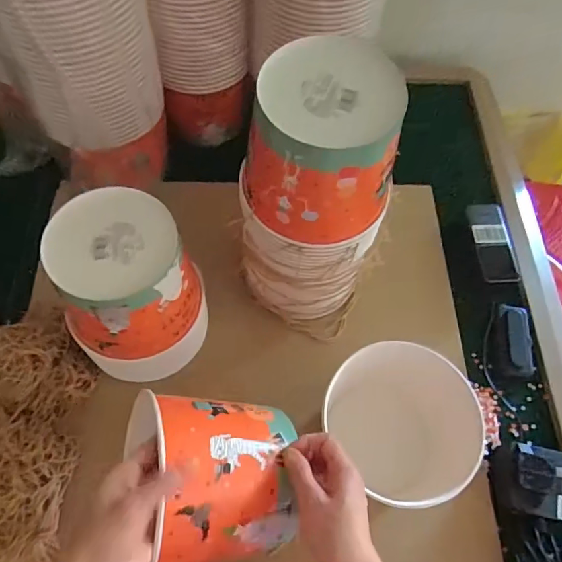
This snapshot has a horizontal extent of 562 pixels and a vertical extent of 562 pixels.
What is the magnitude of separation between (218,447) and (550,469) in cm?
40.4

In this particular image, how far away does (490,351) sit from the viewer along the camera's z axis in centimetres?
67.6

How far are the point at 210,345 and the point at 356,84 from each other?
0.383 meters

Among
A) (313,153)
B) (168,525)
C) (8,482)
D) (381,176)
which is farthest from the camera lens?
(8,482)

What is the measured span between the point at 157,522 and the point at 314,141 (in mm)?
321

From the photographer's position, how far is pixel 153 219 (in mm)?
497

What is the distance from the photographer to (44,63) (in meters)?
0.494

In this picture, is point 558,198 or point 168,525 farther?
point 558,198

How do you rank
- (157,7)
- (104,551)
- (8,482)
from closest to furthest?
1. (104,551)
2. (8,482)
3. (157,7)

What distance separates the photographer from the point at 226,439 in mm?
422

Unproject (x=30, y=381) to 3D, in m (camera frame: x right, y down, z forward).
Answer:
(-0.293, 0.118, 0.573)

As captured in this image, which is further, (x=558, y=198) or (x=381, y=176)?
(x=558, y=198)

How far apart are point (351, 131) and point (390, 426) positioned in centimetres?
33.1

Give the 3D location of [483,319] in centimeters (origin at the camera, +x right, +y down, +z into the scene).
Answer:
(28.9, 5.4, 69.8)

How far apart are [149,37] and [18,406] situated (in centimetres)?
46.3

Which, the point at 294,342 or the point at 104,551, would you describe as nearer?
the point at 104,551

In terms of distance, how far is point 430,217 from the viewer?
0.771 meters

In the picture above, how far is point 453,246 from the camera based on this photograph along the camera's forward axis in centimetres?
74.5

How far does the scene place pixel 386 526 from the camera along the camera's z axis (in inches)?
21.81

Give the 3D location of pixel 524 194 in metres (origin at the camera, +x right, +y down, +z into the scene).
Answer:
(0.403, -0.144, 0.808)

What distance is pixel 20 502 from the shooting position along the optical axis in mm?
540

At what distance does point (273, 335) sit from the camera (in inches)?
26.53

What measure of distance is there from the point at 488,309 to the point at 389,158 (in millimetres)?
358
